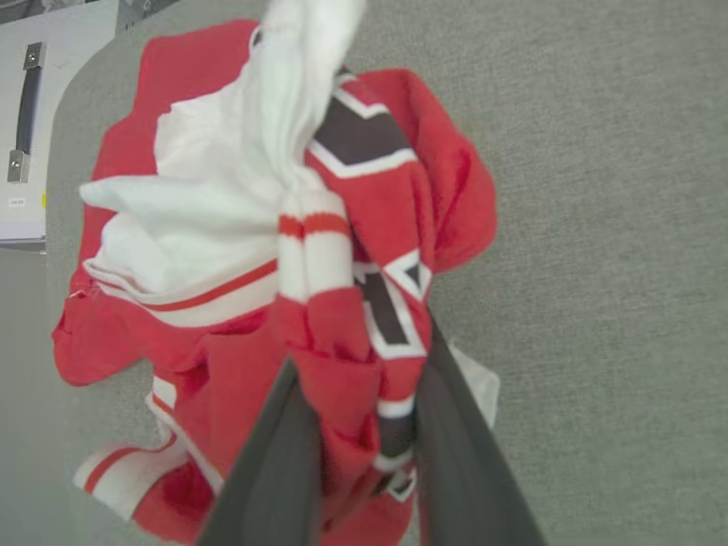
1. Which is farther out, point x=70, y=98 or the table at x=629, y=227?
point x=70, y=98
